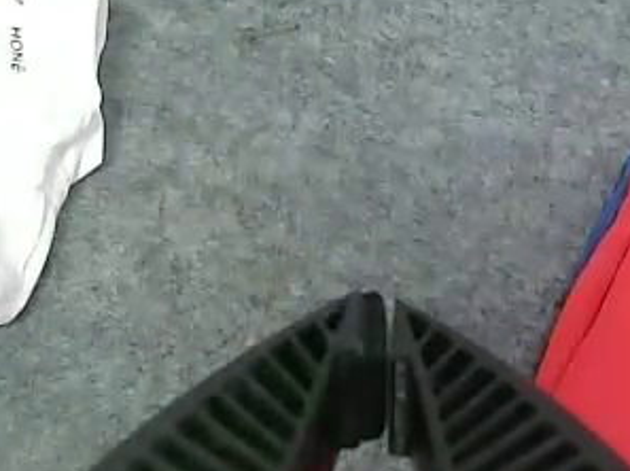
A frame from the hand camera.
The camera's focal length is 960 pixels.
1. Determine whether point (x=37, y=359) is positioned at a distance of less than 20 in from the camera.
Yes.
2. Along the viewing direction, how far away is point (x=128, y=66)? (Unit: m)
0.335 m.
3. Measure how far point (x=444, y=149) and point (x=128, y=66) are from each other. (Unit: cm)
11.6 cm.
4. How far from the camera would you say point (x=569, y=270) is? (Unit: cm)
34.3 cm.
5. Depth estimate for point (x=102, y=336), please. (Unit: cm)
29.3 cm.
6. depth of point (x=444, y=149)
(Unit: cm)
35.3 cm.
